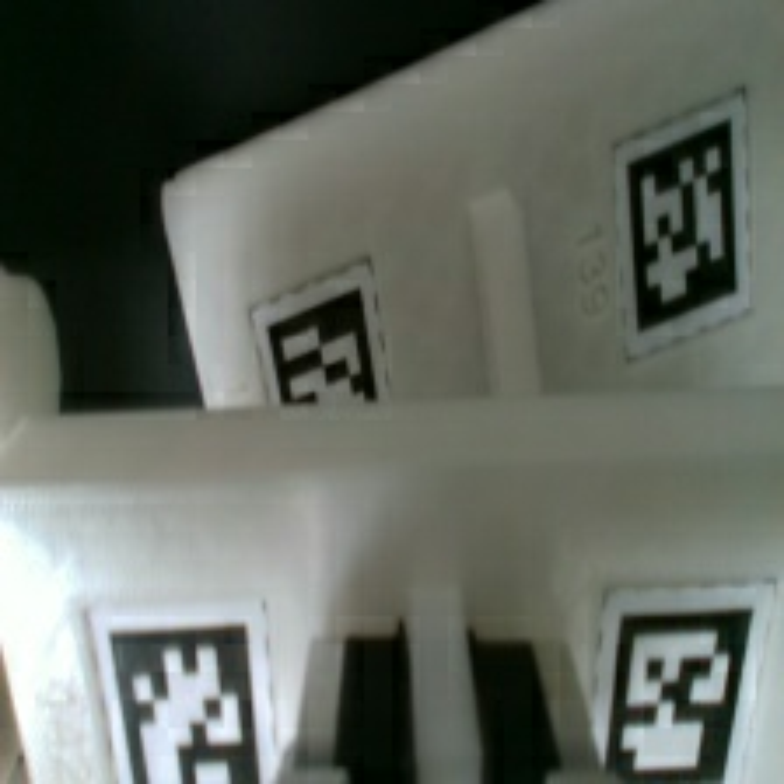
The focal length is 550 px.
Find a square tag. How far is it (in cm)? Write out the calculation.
Location: (680, 187)
Opposite edges: (617, 225), (747, 225)
Size in the image = 747 - 617 = 130 px
Real size: about 2.5 cm
Distance = focal length * real size / size in the image = 550 * 2.5 / 130 = 10.6 cm
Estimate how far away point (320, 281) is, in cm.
11.2
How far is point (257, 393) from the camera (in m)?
0.117
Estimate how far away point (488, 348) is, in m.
0.104
